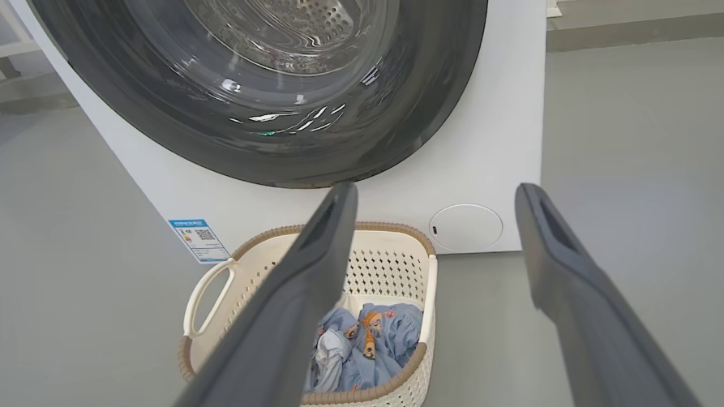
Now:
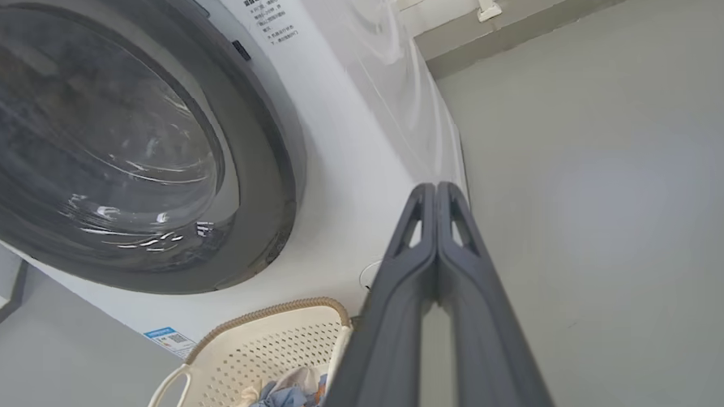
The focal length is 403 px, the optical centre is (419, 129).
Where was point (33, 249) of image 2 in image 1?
[111, 90]
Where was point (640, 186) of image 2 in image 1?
[692, 199]
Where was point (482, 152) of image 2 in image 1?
hidden
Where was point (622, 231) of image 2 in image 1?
[676, 233]
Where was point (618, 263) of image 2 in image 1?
[673, 260]
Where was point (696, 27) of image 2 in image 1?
out of view
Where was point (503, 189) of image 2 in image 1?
[555, 173]
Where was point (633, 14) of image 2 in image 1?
[682, 54]
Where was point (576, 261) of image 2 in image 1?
[631, 250]
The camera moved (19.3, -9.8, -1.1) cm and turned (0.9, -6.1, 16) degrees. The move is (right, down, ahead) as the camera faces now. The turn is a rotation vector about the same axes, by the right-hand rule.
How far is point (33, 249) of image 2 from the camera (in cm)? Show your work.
In image 1: (111, 90)
Lens distortion: too large to triangulate
Estimated depth ≈ 49.2 cm
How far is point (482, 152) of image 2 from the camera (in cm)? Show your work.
In image 1: hidden, so can't triangulate
Estimated depth ≈ 83.6 cm
